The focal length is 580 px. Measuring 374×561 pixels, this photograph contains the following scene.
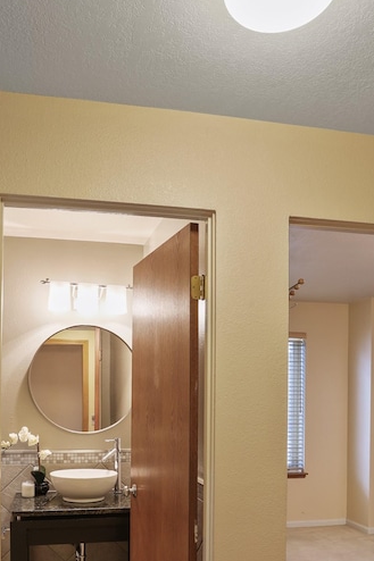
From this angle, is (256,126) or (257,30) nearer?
(257,30)

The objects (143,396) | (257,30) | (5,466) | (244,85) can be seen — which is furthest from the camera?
(5,466)

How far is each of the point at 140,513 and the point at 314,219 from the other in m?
1.59

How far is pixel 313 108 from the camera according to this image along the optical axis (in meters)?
2.21

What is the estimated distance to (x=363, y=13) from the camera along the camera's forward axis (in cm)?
168

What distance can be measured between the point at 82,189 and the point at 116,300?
2.03 m

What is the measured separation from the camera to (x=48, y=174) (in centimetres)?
207

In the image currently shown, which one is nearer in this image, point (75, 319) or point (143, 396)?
point (143, 396)

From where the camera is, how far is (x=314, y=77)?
200 cm

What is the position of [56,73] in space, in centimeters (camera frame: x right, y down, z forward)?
(-42, -65, 196)

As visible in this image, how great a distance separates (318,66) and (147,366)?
58.9 inches

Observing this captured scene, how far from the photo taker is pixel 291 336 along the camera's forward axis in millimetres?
6281

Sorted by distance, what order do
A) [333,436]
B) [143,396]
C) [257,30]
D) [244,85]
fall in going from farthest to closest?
[333,436], [143,396], [244,85], [257,30]

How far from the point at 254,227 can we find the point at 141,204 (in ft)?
1.41

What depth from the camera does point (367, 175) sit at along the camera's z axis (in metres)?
2.43

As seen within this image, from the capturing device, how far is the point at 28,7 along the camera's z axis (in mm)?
1635

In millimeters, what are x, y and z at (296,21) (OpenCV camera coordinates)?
(247, -586, 1471)

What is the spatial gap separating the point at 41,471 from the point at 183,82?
2.48 meters

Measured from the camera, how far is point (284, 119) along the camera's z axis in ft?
7.54

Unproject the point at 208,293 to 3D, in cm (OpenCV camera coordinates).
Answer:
(8, 6, 219)

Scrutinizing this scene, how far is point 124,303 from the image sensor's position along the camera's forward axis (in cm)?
407

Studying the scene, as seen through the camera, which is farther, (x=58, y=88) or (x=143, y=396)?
(x=143, y=396)

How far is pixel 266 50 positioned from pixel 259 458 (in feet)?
4.42
